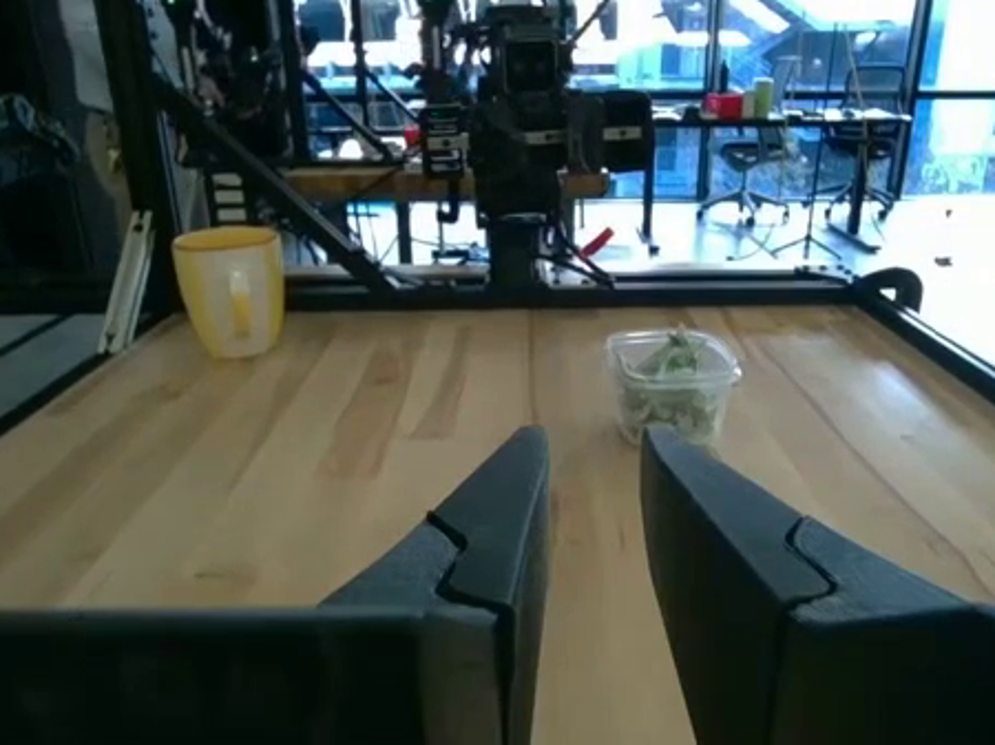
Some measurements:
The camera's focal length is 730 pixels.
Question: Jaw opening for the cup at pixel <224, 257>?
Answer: Around 7.8 centimeters, I'd say.

